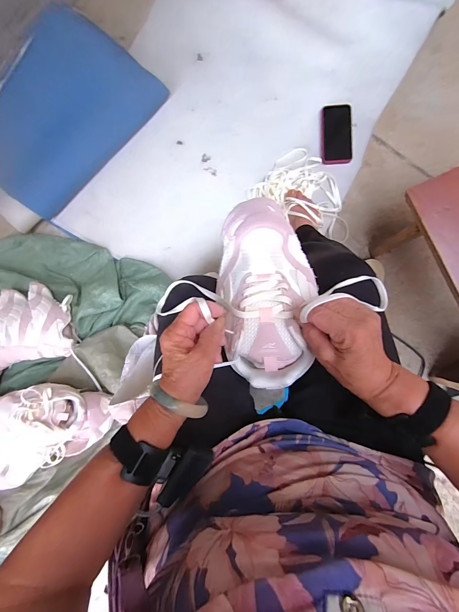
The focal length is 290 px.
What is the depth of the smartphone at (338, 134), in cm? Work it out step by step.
Edges: (335, 104), (336, 164)
Actual span across the view ≈ 16.8 cm
Span in the image = √((336 − 335)² + (164 − 104)²) = 60 px
Depth = focal length × actual span / span in the image = 290 × 16.8 / 60 = 81.2 cm
